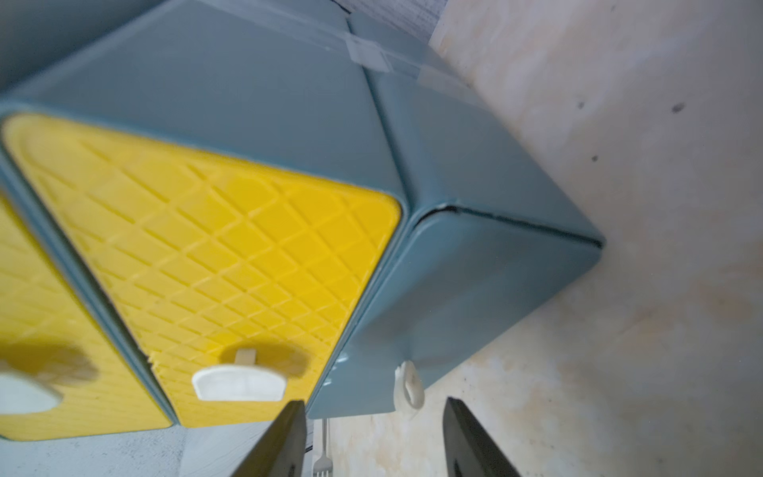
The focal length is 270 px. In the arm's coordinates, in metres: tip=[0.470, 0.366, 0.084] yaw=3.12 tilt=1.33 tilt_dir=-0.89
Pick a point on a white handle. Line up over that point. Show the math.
White handle: pixel (408, 386)
Spot straight below the gripper: (521, 399)
Gap right in the image ~ -0.021 m
Gap up in the image ~ 0.004 m
Image right, in the arm's axes = (cos(yaw), sin(yaw)) = (cos(3.12), sin(3.12)) = (-1.000, 0.022)
Image up, in the arm's axes = (-sin(yaw), cos(yaw)) = (-0.022, -1.000)
Move = gap right * image right + gap up * image up = -0.021 * (-1.000, 0.022) + 0.004 * (-0.022, -1.000) = (0.021, -0.004) m
Goal = tip + move = (0.470, 0.366) + (0.021, -0.004) = (0.491, 0.362) m
Distance to move = sqrt(0.021**2 + (-0.004)**2) = 0.021 m
Lined up before the move (within 0.02 m)? 0.021 >= 0.02, so no
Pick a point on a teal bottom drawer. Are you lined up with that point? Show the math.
Teal bottom drawer: pixel (475, 297)
Spot straight below the gripper: (521, 399)
Gap right in the image ~ 0.021 m (as if seen from straight overhead; perspective puts the point's pixel left of the landing spot)
Gap up in the image ~ 0.033 m
Image right, in the arm's axes = (cos(yaw), sin(yaw)) = (cos(3.12), sin(3.12)) = (-1.000, 0.022)
Image up, in the arm's axes = (-sin(yaw), cos(yaw)) = (-0.022, -1.000)
Move = gap right * image right + gap up * image up = 0.021 * (-1.000, 0.022) + 0.033 * (-0.022, -1.000) = (-0.022, -0.033) m
Goal = tip + move = (0.470, 0.366) + (-0.022, -0.033) = (0.448, 0.333) m
Distance to move = sqrt((-0.022)**2 + (-0.033)**2) = 0.040 m
Lined up (within 0.02 m)? 0.040 >= 0.02, so no
